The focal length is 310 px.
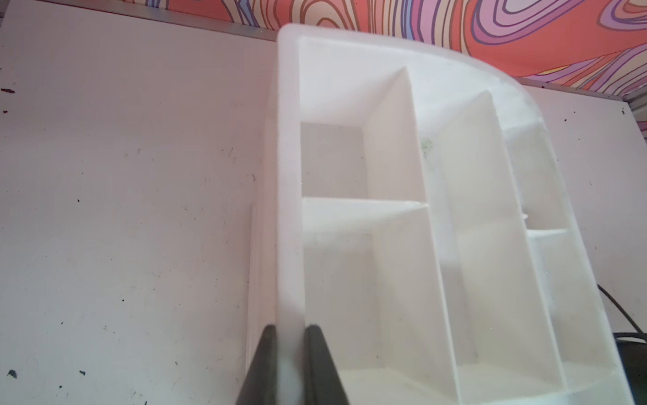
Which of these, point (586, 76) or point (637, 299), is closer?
point (637, 299)

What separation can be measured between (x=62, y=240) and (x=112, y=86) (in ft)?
0.584

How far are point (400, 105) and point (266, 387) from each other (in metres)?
0.145

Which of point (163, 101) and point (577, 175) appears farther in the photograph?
point (577, 175)

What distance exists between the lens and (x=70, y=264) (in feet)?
0.937

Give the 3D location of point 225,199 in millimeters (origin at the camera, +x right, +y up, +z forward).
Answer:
(-118, 4, 357)

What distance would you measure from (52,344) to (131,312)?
0.221 ft

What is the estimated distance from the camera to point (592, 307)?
187 millimetres

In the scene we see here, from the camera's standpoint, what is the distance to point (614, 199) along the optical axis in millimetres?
609

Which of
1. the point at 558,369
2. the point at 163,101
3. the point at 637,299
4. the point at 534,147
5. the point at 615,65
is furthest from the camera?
the point at 615,65

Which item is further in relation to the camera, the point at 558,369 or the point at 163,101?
the point at 163,101

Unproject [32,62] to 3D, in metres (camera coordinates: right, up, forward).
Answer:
(-0.345, 0.154, 0.313)

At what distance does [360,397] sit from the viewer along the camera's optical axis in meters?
0.148

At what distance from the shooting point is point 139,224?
0.316 meters

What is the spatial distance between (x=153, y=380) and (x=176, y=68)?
33.8 centimetres

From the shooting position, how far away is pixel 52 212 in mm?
289

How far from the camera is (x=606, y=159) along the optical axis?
63.7 centimetres

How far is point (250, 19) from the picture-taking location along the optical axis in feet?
1.454

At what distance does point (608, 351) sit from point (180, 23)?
51.0 centimetres

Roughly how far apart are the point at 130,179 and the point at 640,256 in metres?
0.796

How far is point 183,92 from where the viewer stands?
1.216 feet

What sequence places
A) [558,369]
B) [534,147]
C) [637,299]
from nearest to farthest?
[558,369]
[534,147]
[637,299]

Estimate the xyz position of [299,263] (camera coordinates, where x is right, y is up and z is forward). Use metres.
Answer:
(-0.009, -0.018, 0.101)
